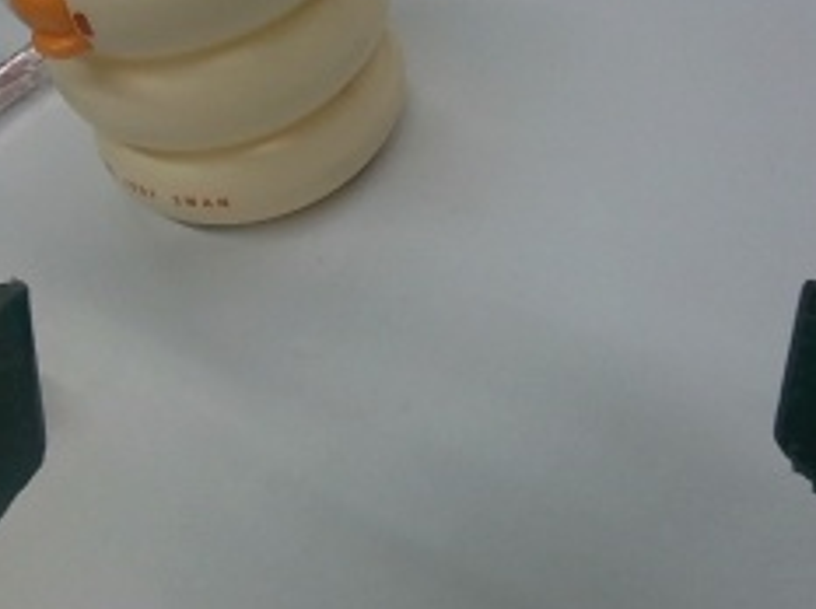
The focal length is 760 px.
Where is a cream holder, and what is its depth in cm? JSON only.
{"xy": [197, 5], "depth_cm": 17.0}
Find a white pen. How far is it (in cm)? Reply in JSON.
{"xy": [19, 75], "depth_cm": 30.5}
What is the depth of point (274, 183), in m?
0.214
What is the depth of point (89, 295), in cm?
23.4
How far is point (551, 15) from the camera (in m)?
0.269
